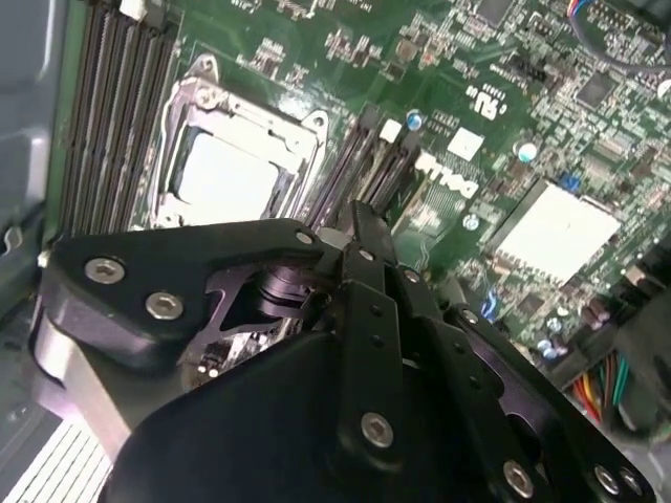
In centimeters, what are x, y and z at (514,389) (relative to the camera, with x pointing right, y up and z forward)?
(4.5, -3.5, 10.2)

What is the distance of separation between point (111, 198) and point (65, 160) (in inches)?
1.12

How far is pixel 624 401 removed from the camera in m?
0.22

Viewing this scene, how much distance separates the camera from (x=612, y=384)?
0.22 meters

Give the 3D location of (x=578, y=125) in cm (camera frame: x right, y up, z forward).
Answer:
(11.2, 5.7, 18.8)

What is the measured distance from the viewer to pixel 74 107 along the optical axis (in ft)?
0.65

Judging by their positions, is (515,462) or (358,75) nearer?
(515,462)

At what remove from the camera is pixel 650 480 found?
7.76 inches

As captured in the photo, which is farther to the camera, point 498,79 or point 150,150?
point 150,150

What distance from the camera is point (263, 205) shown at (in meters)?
0.21

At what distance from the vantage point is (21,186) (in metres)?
0.21

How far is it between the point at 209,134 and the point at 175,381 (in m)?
0.15

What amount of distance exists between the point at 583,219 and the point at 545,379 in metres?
0.13

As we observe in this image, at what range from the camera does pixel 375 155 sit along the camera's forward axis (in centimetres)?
20.0

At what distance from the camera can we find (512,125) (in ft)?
0.62

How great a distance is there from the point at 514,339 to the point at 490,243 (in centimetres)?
7.2

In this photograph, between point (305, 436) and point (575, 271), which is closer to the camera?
point (305, 436)
